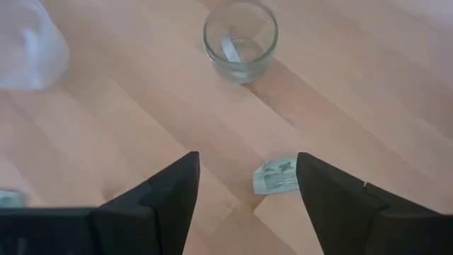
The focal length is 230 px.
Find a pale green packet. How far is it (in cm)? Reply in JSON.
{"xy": [274, 176], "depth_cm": 23.7}
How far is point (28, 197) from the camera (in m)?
0.25
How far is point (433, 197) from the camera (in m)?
0.22
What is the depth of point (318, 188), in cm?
8.5
